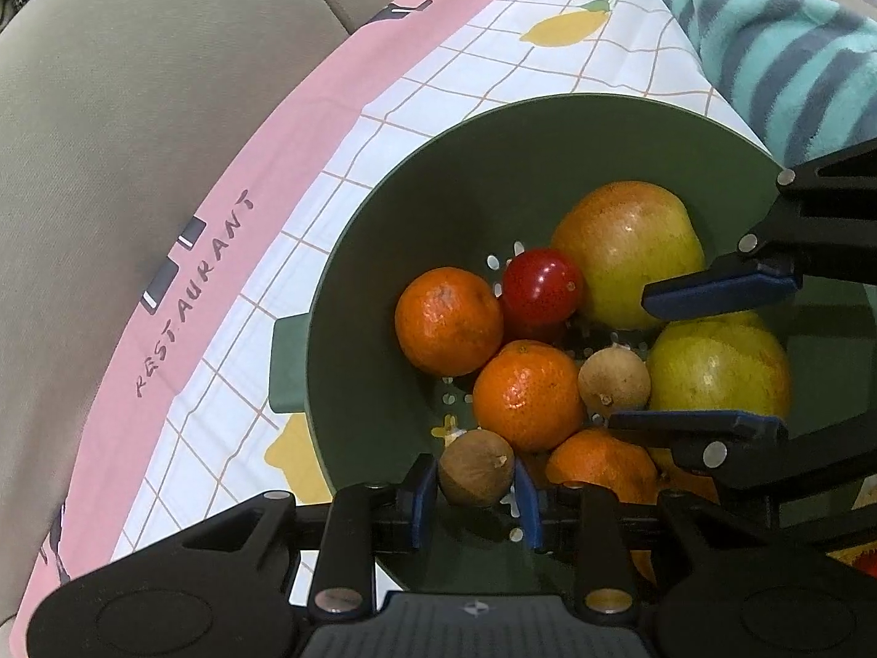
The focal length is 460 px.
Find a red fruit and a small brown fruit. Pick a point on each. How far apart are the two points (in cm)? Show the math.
Red fruit: at (542, 286), depth ≈ 16.2 cm
Small brown fruit: at (476, 467), depth ≈ 14.7 cm
Offset across the image ≈ 6.6 cm
Depth offset = 16.2 − 14.7 = 1.5 cm
Distance = √(offset across the image² + depth offset²) = √(6.6² + 1.5²) = 6.8 cm
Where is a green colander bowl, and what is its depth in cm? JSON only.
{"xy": [412, 193], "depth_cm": 16.4}
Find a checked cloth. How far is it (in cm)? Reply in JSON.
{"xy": [239, 341], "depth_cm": 25.0}
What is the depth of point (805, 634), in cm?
4.0
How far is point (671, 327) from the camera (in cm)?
16.0
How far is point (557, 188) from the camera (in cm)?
19.2
